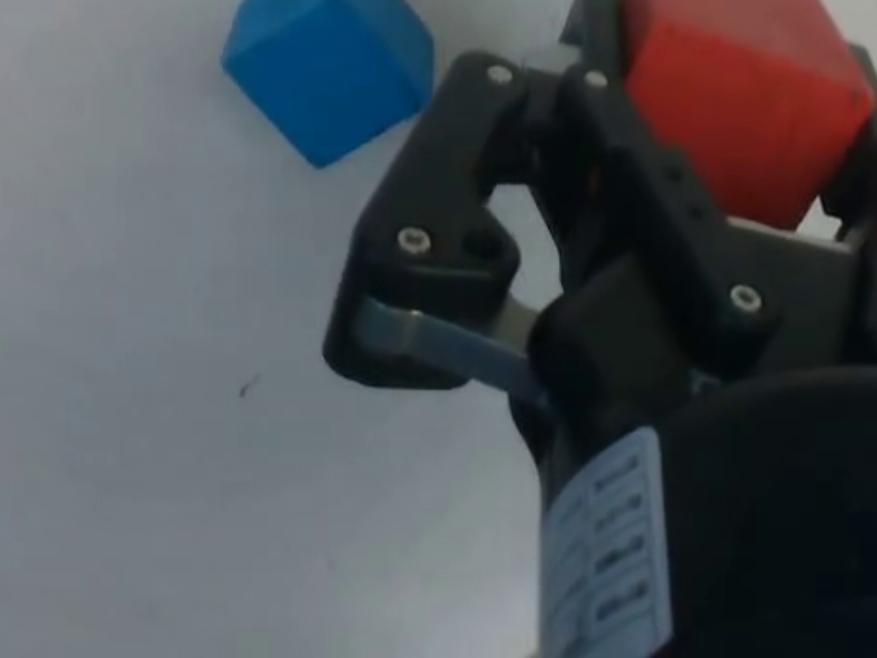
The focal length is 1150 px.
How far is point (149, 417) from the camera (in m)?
0.523
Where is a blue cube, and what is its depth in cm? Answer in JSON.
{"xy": [331, 50], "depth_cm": 37.3}
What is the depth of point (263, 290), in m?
0.487
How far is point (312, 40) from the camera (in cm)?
37.0
